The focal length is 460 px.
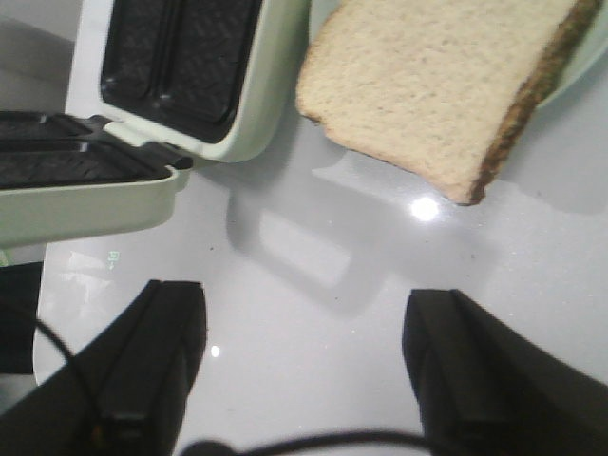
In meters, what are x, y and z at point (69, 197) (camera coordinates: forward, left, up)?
(0.232, 0.116, 0.005)

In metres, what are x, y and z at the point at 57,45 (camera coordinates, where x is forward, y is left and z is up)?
(1.405, 0.739, 0.483)

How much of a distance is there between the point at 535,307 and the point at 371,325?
0.305ft

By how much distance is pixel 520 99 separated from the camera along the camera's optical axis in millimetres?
179

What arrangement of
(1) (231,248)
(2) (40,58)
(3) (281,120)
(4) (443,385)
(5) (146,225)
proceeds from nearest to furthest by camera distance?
(4) (443,385), (5) (146,225), (3) (281,120), (1) (231,248), (2) (40,58)

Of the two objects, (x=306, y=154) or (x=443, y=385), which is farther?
(x=306, y=154)

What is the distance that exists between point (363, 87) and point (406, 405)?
169 millimetres

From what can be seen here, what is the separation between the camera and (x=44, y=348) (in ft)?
2.433

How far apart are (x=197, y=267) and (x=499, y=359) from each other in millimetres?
359

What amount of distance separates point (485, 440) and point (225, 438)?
13.35 inches

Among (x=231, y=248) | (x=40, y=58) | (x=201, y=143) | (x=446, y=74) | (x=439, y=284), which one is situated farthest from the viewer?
(x=40, y=58)

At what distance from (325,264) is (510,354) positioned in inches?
8.71

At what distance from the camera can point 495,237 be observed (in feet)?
0.718

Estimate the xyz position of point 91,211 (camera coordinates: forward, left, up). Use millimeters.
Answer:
(242, 110, -2)

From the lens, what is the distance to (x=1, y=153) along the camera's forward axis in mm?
300

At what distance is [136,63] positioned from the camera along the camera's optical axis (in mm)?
409

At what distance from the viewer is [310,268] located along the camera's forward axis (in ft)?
1.017

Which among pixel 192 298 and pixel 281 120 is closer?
pixel 192 298

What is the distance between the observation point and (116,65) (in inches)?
17.27

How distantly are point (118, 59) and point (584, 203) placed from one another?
0.402 meters

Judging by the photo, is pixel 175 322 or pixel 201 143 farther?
pixel 201 143

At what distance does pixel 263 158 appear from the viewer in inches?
14.01

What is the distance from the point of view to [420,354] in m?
0.100
